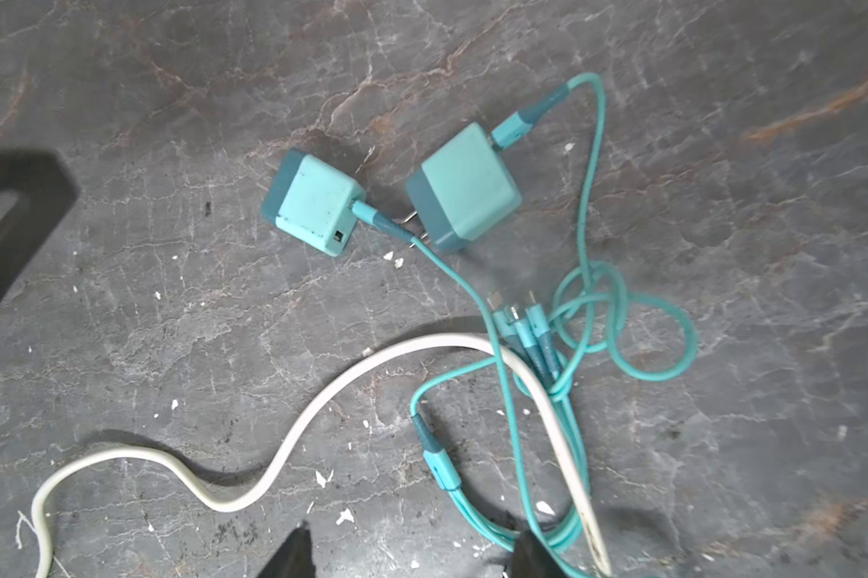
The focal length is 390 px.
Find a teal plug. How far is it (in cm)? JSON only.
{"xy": [462, 190], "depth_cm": 18.8}
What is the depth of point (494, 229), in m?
0.214
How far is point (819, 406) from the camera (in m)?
0.178
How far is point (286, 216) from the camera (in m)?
0.213
